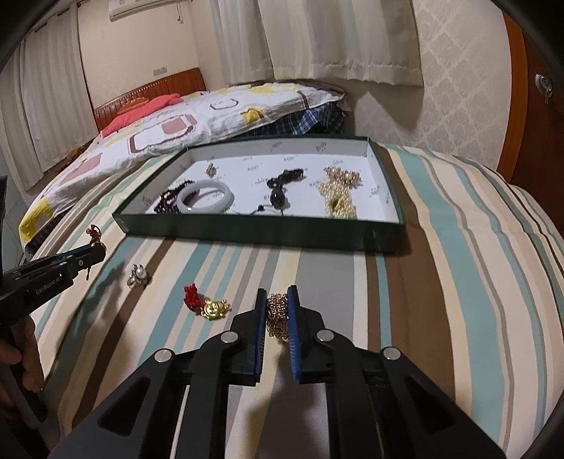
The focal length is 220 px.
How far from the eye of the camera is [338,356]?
62 mm

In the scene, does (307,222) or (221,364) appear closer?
(221,364)

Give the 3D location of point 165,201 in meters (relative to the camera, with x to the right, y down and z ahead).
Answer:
(-0.149, -0.054, 0.264)

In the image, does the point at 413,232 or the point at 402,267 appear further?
the point at 413,232

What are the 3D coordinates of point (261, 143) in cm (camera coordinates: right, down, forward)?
(-2.3, -16.3, 33.3)

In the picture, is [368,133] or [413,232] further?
[368,133]

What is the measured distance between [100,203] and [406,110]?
1.002m

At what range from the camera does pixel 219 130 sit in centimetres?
65.1

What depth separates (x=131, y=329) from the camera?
14.5cm

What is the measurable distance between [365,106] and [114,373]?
3.532 feet

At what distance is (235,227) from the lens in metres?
0.187

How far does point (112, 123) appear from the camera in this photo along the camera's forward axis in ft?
4.826

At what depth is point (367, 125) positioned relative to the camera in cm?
80.2

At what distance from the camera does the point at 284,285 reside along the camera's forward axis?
6.45 inches

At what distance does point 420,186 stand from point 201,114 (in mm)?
783

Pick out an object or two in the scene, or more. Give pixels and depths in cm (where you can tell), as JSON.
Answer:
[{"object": "green tray", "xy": [247, 233], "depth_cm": 19.0}, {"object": "gold chain bracelet", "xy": [276, 314]}, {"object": "pearl ring", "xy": [138, 275]}]

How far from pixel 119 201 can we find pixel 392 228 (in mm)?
422

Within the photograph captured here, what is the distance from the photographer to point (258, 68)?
1.005m
